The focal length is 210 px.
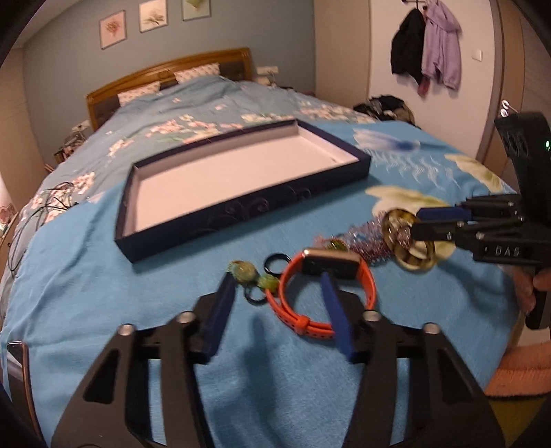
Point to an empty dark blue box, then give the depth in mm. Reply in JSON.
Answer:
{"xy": [241, 210], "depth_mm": 200}

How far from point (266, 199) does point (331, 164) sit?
5.28 inches

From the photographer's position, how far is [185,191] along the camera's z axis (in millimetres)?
253

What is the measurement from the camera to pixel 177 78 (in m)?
1.521

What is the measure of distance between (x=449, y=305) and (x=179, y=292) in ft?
0.736

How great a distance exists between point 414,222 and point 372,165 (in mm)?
154

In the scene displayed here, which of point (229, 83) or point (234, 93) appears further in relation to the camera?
point (229, 83)

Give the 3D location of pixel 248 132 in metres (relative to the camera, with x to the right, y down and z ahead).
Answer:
(-0.050, -0.154, 0.341)

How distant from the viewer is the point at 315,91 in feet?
7.793

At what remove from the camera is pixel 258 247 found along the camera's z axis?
18.4 centimetres

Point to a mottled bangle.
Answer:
[409, 241]

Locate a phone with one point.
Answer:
(15, 358)

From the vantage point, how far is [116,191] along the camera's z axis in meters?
0.263

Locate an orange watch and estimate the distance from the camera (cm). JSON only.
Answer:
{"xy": [299, 319], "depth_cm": 12.1}

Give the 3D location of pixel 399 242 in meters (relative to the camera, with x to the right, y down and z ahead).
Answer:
(0.110, 0.018, 0.168)

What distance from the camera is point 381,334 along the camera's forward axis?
2.43 inches

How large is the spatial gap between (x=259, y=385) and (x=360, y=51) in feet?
7.779

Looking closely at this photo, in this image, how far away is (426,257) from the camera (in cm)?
16.2

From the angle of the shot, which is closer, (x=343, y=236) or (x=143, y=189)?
(x=343, y=236)

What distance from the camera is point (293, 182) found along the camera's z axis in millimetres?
210

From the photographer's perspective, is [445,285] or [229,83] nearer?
[445,285]

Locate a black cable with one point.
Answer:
(38, 206)
